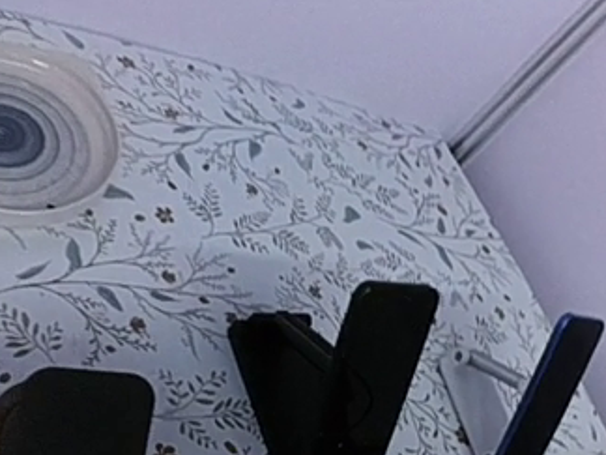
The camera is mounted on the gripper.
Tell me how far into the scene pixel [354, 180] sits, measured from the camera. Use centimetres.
around 69.9cm
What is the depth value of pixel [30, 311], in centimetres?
around 37.7cm
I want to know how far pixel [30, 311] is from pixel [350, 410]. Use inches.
around 8.3in
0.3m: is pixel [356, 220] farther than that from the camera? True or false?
true
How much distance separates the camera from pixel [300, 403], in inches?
around 17.4in
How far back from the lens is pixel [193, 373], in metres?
around 0.418m
